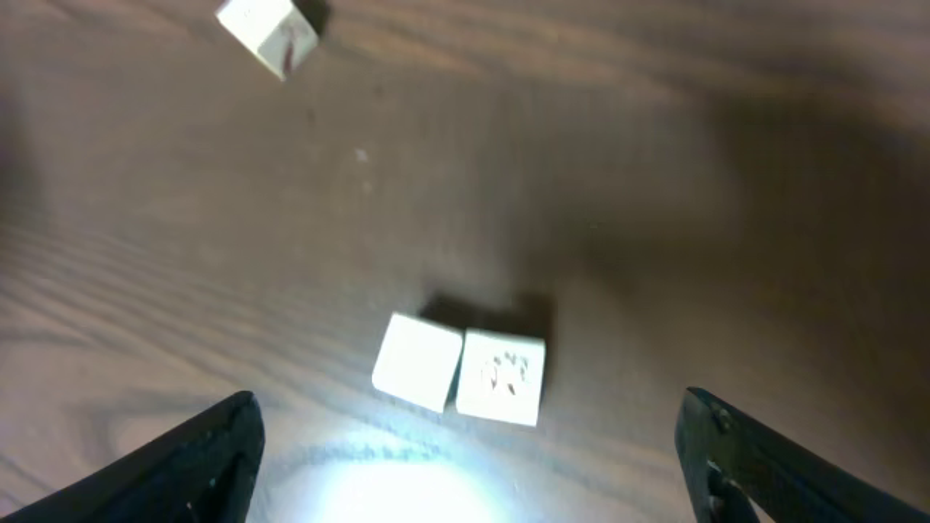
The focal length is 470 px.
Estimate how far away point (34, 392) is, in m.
0.249
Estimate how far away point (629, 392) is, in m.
0.198
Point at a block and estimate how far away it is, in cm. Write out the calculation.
Location: (422, 346)
Edge pixels: (405, 399), (429, 322)
Size in the image = √((429 - 405)² + (399 - 322)²) = 81 px
Actual size ≈ 3.1 cm
Depth = focal length · actual size / size in the image = 470 · 3.1 / 81 = 18.0 cm
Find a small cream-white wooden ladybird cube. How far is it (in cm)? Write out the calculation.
Location: (499, 397)
Edge pixels: (495, 419), (507, 335)
Size in the image = √((507 - 495)² + (419 - 335)²) = 85 px
Actual size ≈ 3.1 cm
Depth = focal length · actual size / size in the image = 470 · 3.1 / 85 = 17.1 cm
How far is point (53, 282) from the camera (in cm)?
25.9
